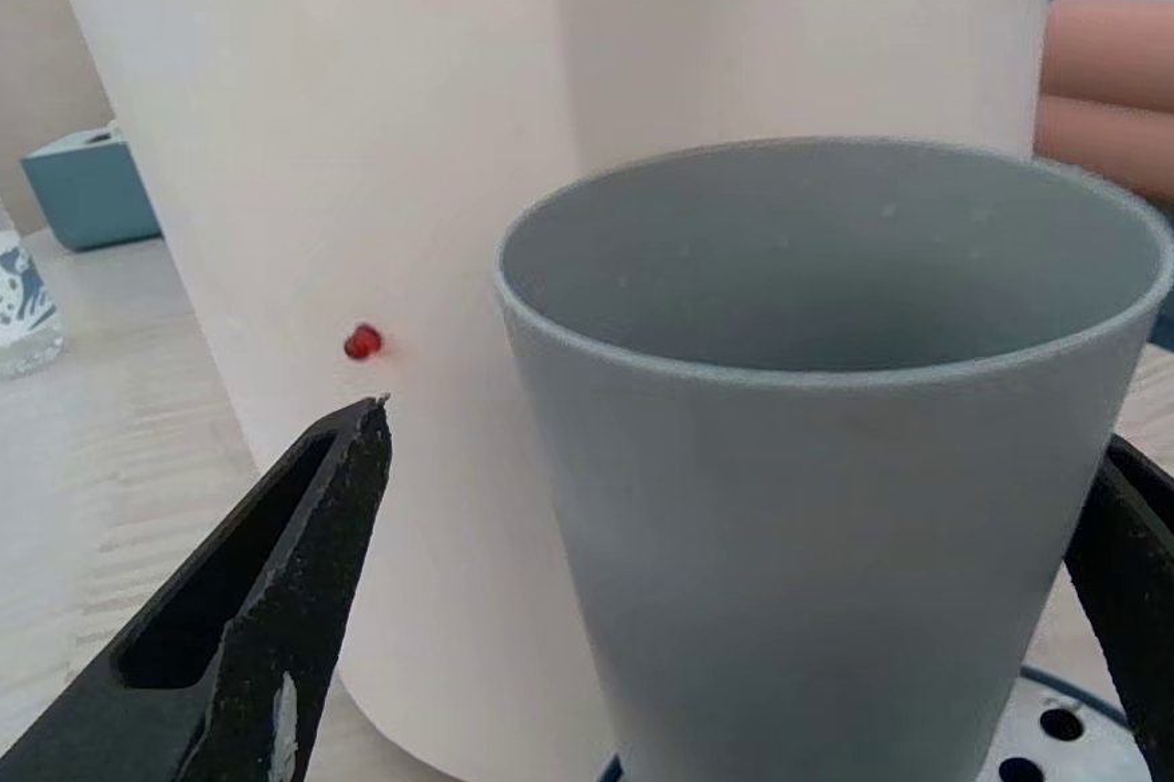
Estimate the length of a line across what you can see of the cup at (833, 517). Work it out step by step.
True size ≈ 6.1 cm
Endpoints: (526, 398), (1046, 600)
Size in pixels = √((1046 − 526)² + (600 − 398)²) = 558 px
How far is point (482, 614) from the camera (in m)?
0.186
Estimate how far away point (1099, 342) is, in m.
0.072
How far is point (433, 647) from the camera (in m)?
0.196
